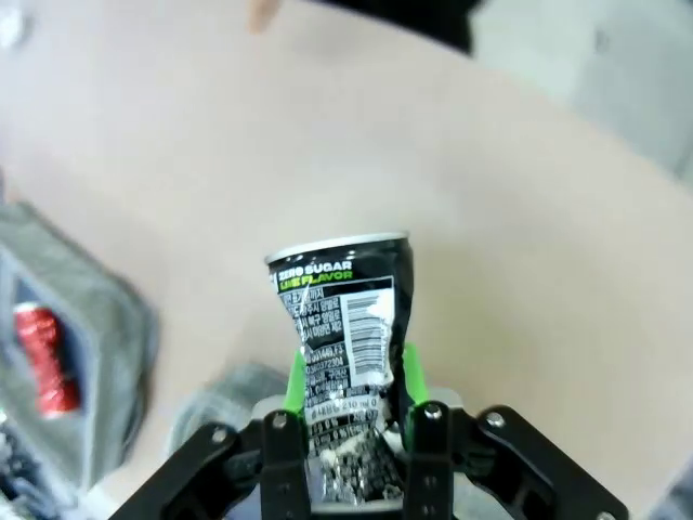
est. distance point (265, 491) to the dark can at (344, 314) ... 5 cm
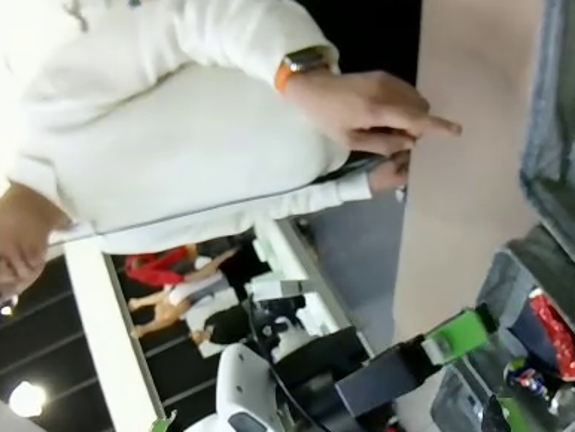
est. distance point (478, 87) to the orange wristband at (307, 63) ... 22 cm
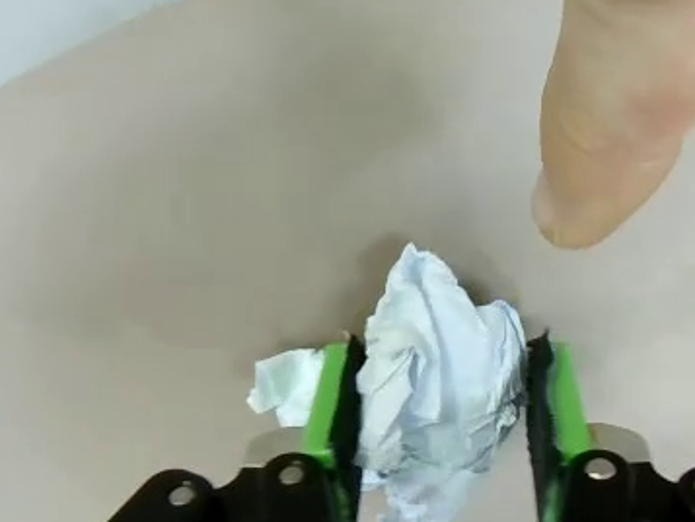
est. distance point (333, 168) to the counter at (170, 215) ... 4 cm
